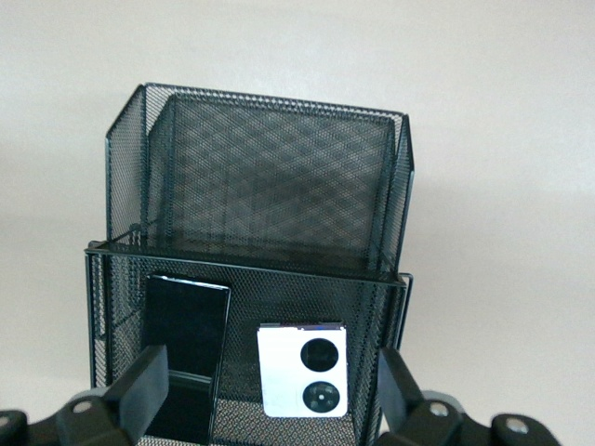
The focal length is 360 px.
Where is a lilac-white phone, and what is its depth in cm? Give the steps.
Location: (303, 370)
Opposite edges: (259, 371), (346, 370)
Span in the image = √((346 − 259)² + (371 − 370)²) = 87 px
Physical span ≈ 7.4 cm
Depth = focal length × physical span ÷ span in the image = 360 × 7.4 ÷ 87 = 30.6 cm
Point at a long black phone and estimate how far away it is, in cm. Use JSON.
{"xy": [185, 338], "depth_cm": 30.2}
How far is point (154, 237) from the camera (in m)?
0.399
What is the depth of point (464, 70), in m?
0.383
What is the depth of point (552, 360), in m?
0.454
